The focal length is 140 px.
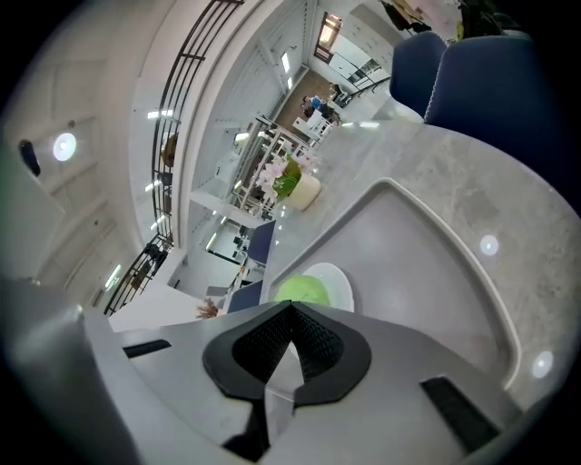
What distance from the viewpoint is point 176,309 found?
75.84 inches

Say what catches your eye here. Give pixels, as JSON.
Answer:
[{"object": "cabbage", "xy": [302, 291]}]

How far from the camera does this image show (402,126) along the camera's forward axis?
0.660 feet

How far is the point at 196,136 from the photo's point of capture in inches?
75.18

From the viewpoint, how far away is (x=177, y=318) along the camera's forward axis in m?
1.823

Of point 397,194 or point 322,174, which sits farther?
point 322,174

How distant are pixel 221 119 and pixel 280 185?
130.49 inches

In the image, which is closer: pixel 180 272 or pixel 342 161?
pixel 342 161

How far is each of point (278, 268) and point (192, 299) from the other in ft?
9.318

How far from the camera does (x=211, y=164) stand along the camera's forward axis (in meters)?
3.164

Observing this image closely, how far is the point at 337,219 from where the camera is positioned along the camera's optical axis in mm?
249

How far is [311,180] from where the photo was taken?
1.457 feet

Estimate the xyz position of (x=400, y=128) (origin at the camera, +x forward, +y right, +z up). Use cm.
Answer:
(20.6, 23.6, 23.4)

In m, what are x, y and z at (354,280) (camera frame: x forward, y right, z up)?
(0.190, 0.093, -0.066)

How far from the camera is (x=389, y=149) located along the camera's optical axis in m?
0.222

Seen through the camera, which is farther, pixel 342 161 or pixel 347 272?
pixel 342 161

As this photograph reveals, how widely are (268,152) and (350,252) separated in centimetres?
257.5

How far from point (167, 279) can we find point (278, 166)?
4.826 meters
